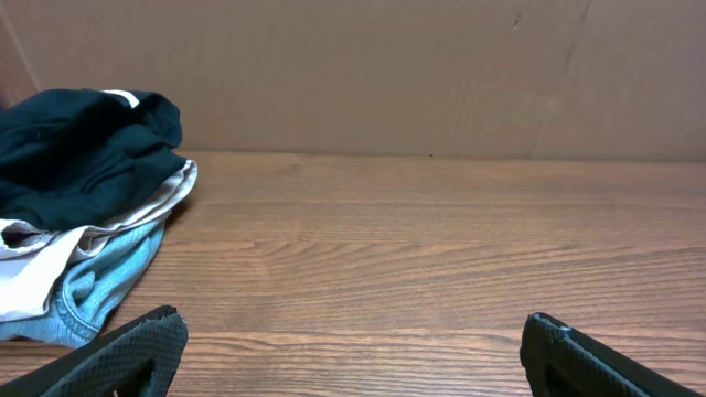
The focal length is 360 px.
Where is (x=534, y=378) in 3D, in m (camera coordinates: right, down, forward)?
(0.046, 0.046, 0.090)

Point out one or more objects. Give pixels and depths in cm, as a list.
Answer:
- brown cardboard wall (385, 66): 54.0 cm

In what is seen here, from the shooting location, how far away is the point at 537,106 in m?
0.586

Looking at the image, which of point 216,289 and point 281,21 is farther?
point 281,21

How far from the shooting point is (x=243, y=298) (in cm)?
32.8

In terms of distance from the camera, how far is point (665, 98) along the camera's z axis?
589mm

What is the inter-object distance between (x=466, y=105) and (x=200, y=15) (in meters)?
0.418

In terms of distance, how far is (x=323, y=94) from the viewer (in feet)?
1.848

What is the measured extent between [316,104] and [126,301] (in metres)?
0.381

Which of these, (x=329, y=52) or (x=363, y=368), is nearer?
(x=363, y=368)

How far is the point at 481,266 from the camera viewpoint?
1.250ft

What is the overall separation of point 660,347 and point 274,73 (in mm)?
551

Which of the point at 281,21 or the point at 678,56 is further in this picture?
the point at 678,56

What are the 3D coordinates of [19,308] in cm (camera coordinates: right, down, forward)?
(-22.8, 7.4, 24.2)

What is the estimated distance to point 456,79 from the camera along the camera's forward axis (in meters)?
0.556

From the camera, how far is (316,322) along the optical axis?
307mm

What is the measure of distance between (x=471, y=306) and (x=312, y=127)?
38.6cm

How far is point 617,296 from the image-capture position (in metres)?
0.350
